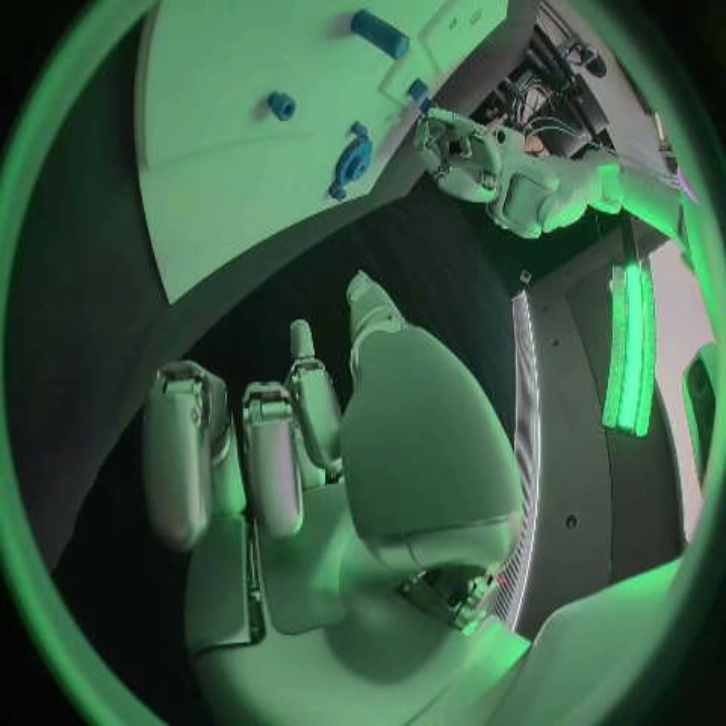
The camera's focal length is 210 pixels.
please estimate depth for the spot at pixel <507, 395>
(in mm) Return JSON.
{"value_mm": 1667}
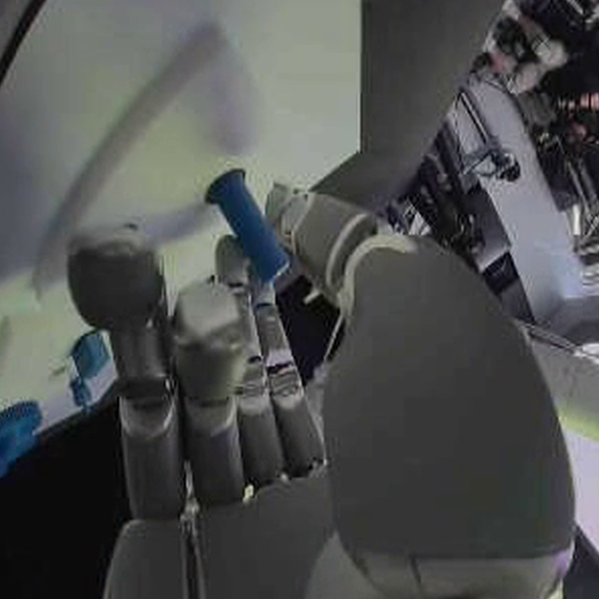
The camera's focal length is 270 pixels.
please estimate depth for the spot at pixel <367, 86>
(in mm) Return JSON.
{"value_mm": 140}
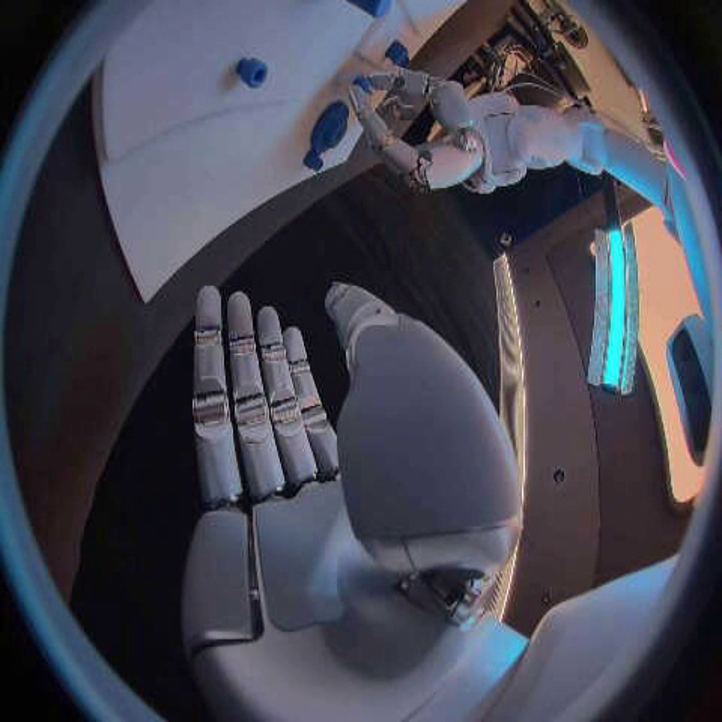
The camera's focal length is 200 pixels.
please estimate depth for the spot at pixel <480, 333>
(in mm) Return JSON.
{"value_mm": 1626}
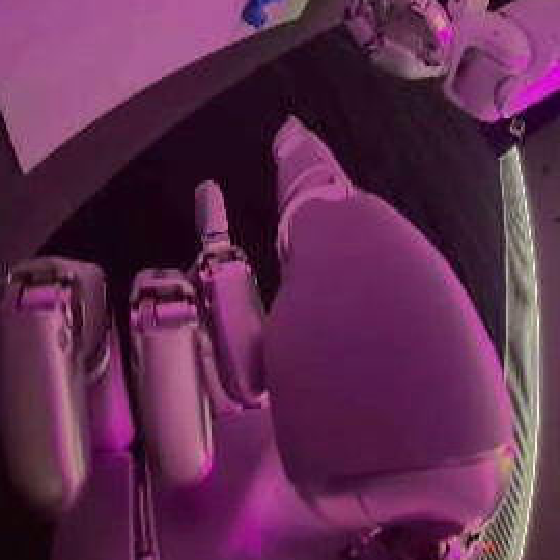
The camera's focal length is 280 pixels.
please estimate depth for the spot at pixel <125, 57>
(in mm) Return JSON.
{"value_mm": 150}
